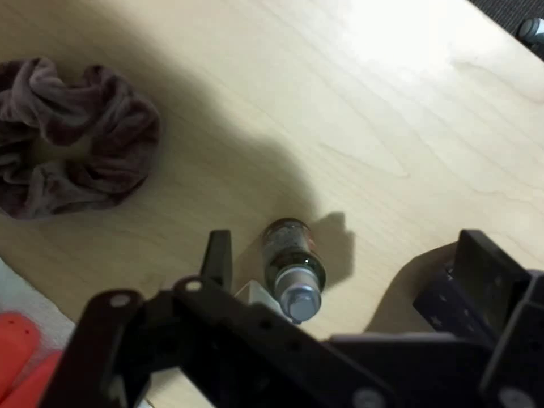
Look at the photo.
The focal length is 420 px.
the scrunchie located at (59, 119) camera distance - 7 inches.
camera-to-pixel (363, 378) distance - 3 inches.
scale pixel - No scale visible.
